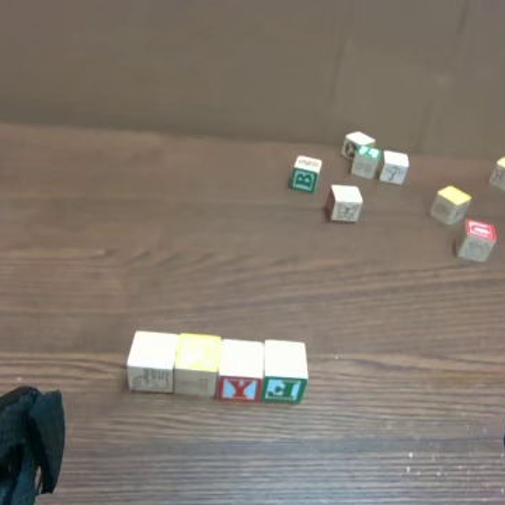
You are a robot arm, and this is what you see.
Q1. If a person has spotted the cream cube seen at column 394, row 170, is looking leftward in the picture the right advice for finding the yellow-faced cube seen at column 198, row 357?
A1. yes

Q2. If a sideways scanning beam hits the cream cube seen at column 394, row 170 after the yellow-faced cube seen at column 198, row 357, is it travelling toward the left or right?
A2. right

Q3. If someone denied that the cream cube seen at column 394, row 170 is farther from the camera than the yellow-faced cube seen at column 198, row 357, would they be right or wrong?
A3. wrong

Q4. If the camera fired its flash, would the yellow-faced cube seen at column 198, row 357 catch less of that light than the cream cube seen at column 394, row 170?
A4. no

